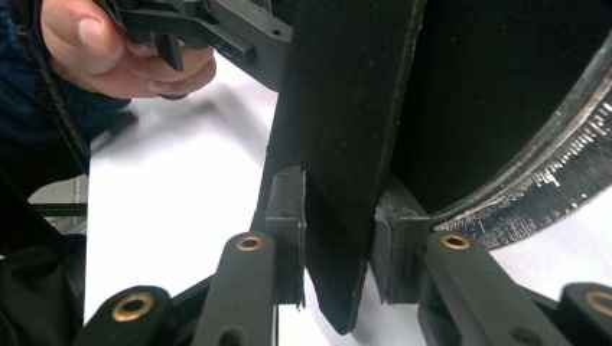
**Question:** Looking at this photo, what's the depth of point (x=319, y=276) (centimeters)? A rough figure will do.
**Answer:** 10 cm, roughly.

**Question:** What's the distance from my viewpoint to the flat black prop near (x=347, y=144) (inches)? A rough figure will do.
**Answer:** The camera is 3 in from the flat black prop near (x=347, y=144).

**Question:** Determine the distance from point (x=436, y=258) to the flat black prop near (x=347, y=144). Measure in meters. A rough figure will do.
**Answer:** I'd say 0.03 m.

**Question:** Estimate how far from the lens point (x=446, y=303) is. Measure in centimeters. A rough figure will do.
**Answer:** I'd estimate 6 cm.

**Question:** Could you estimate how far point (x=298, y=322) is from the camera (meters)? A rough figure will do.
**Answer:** Its depth is about 0.13 m.

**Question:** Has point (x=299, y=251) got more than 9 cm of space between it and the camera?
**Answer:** no

